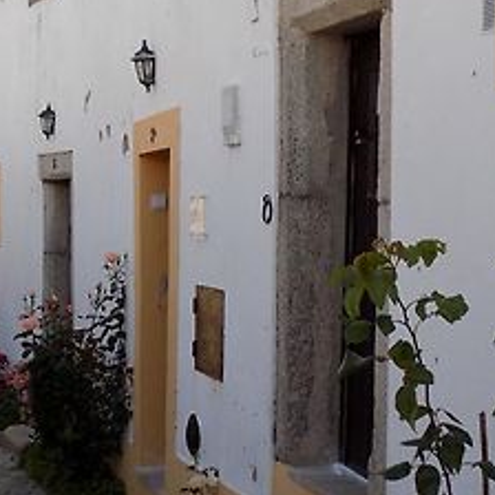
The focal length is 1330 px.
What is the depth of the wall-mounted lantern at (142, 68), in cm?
709.0
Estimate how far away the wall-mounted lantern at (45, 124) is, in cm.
984.4
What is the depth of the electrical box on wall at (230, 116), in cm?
573.0
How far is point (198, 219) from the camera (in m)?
6.293
